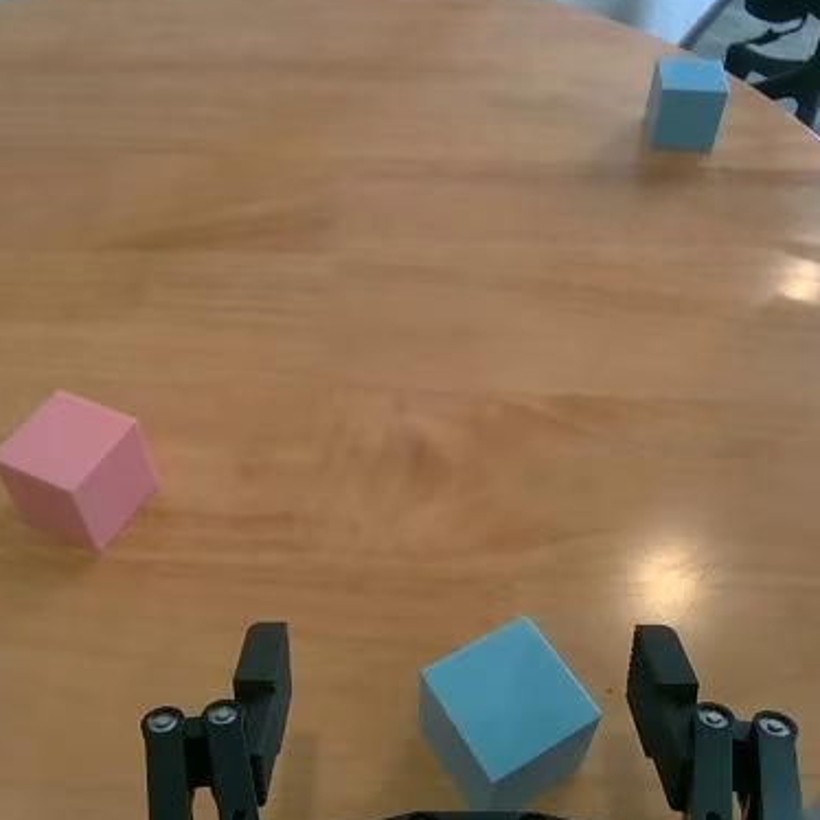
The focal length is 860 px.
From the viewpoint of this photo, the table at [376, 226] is 36.7 cm away.
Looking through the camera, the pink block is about 23.8 cm away.
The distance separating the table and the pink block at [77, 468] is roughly 18.0 cm.
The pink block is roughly 4.2 cm across.
